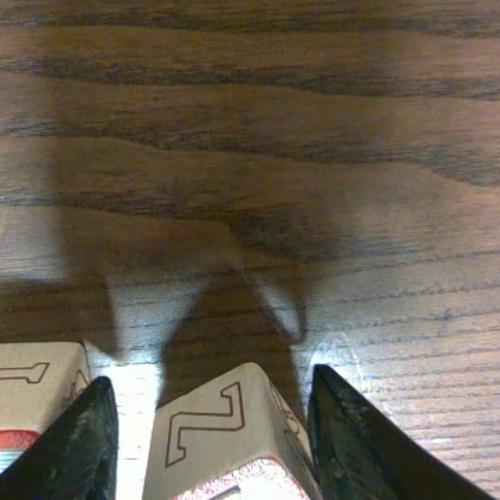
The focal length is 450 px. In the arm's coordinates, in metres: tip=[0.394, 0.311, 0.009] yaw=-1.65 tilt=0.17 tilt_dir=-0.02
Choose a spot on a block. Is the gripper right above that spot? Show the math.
Block: pixel (229, 439)
Spot straight below the gripper: (201, 413)
Offset right in the picture ≈ 0.005 m
Offset up in the picture ≈ -0.001 m
Picture right, in the arm's axes = (cos(yaw), sin(yaw)) = (cos(-1.65), sin(-1.65)) = (-0.079, -0.997)
Picture up, in the arm's axes = (-sin(yaw), cos(yaw)) = (0.997, -0.079)
Move = offset right × picture right + offset up × picture up = 0.005 × (-0.079, -0.997) + (-0.001) × (0.997, -0.079) = (-0.001, -0.005) m
Target = tip + move = (0.394, 0.311) + (-0.001, -0.005) = (0.393, 0.306) m
Length of the move = √((-0.001)² + (-0.005)²) = 0.005 m
Lined up (within 0.02 m)? 0.005 < 0.02, so yes
